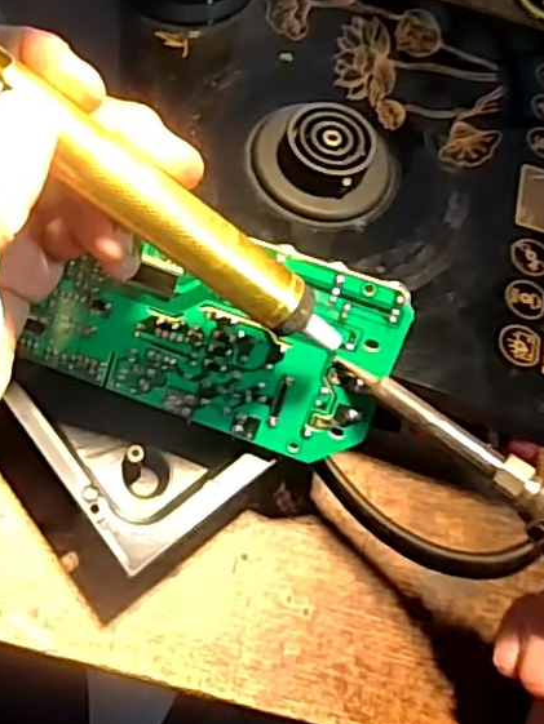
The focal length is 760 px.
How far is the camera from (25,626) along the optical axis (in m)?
0.27

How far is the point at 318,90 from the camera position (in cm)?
32.2

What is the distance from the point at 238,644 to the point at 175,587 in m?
0.03

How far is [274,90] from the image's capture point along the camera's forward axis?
315mm

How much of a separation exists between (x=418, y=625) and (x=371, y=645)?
0.02 meters

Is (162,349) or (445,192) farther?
(445,192)

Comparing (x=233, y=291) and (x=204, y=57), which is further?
(x=204, y=57)

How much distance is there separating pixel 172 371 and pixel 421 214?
0.392 ft

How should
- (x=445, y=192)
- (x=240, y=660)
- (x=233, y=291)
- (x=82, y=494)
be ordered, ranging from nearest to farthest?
(x=233, y=291) → (x=82, y=494) → (x=240, y=660) → (x=445, y=192)

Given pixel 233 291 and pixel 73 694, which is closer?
pixel 233 291

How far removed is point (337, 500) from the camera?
1.011 ft

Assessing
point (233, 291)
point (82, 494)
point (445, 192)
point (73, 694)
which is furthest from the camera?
point (73, 694)

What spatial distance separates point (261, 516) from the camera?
0.988ft

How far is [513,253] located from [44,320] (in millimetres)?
183

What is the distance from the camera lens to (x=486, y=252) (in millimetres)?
307

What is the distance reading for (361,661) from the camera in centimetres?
29.0

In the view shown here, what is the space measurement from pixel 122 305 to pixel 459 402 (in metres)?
0.12

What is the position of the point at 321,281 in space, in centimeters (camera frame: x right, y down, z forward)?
(1.4, -2.7, 24.7)

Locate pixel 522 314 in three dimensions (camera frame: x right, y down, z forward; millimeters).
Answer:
(92, -20, 300)

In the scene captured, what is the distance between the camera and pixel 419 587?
304 mm

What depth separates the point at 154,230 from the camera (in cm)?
20.4

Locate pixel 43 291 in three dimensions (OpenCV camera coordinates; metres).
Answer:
(-0.077, -0.024, 0.245)

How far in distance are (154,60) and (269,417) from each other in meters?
0.16
